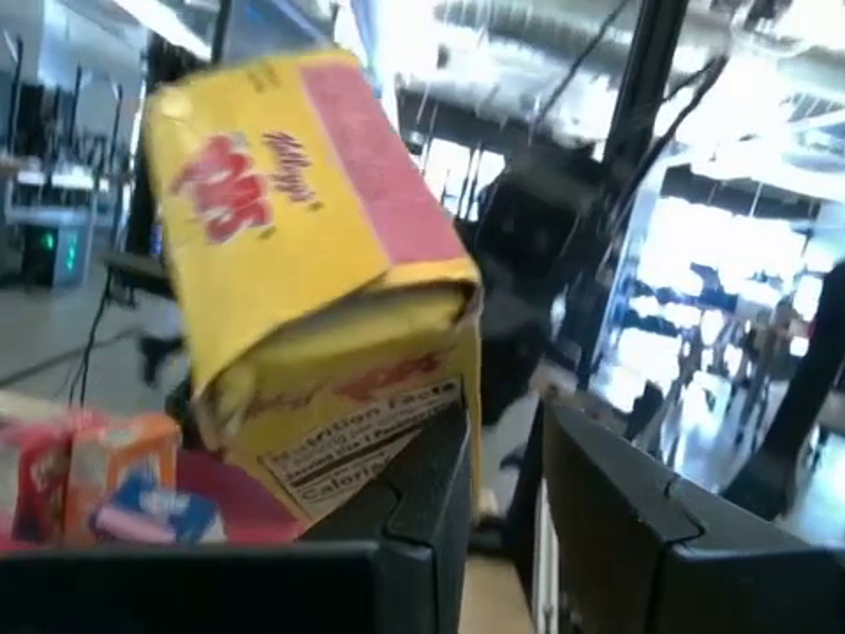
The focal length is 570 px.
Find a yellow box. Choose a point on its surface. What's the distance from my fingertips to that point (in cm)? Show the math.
Where the fingertips would meet: at (501, 422), depth ≈ 11.0 cm
Yellow box: at (324, 272), depth ≈ 9.1 cm
Forward = object depth - fingertip depth = 9.1 - 11.0 = -1.9 cm
Right of the fingertips ≈ -3.0 cm
Down from the fingertips ≈ -2.7 cm
Total distance = sqrt(forward^2 + right^2 + down^2) = sqrt((-1.9)^2 + (-3.0)^2 + (-2.7)^2) = 4.5 cm
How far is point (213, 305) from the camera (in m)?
0.093
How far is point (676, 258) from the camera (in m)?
4.586
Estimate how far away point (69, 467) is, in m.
0.438
